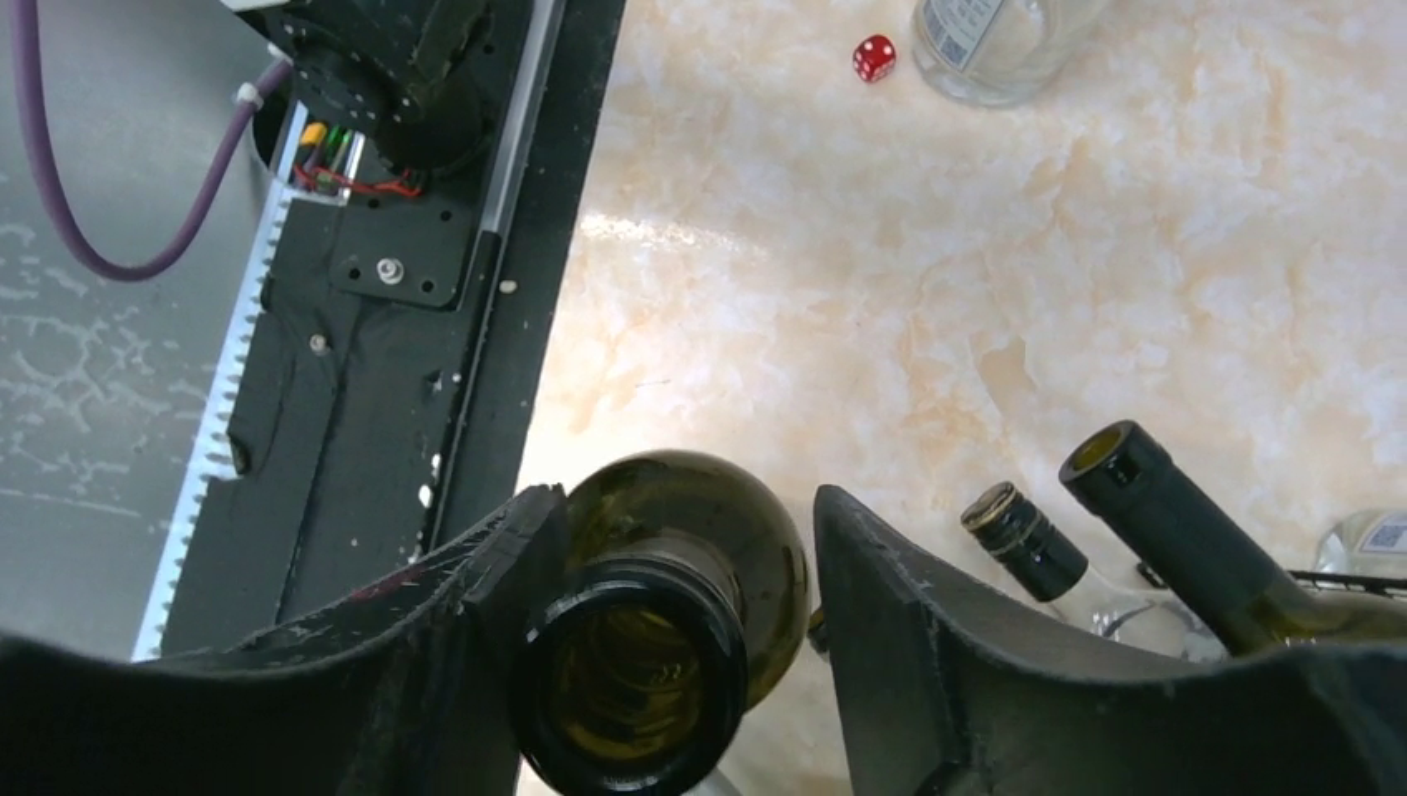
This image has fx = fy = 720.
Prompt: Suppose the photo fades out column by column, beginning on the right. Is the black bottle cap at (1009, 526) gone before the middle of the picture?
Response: yes

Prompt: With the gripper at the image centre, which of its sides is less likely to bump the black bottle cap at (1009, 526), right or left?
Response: left

